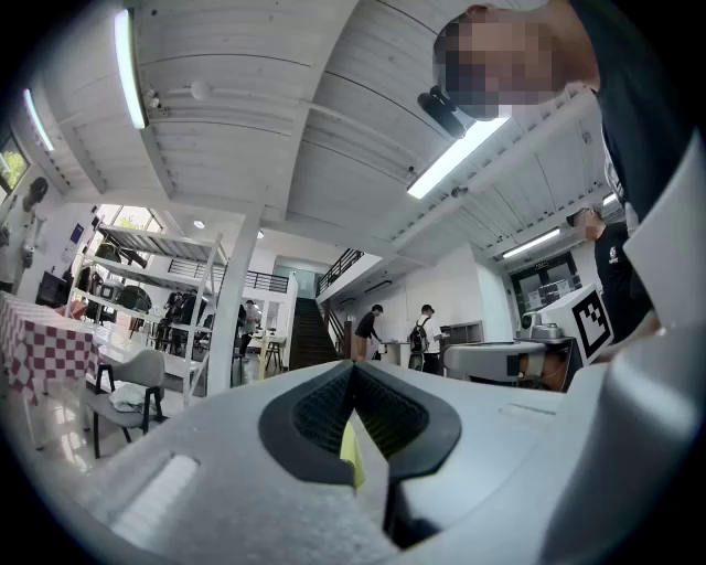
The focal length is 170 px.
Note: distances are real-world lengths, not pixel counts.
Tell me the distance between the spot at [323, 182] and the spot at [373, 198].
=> 79 centimeters
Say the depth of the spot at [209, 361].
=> 155 centimeters
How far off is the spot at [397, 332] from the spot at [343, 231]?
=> 342 centimeters
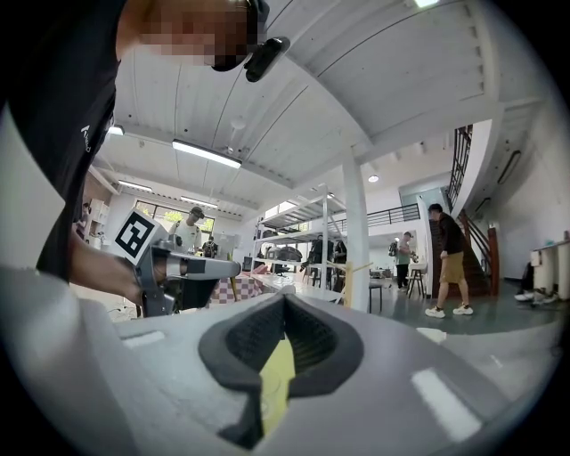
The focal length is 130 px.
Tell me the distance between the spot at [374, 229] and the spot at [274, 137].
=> 812 centimeters
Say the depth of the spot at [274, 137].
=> 213 centimeters
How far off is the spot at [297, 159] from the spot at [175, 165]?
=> 315 centimeters
